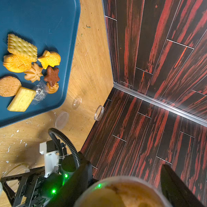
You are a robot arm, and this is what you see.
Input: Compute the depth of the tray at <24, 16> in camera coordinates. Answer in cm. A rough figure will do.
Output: approx. 25 cm
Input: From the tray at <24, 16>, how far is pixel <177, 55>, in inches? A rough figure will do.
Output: approx. 20 in
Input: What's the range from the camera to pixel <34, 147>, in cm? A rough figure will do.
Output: approx. 41 cm
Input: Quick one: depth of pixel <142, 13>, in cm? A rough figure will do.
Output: approx. 40 cm
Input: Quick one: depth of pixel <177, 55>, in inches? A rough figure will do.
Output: approx. 18 in
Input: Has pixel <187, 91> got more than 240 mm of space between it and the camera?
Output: yes
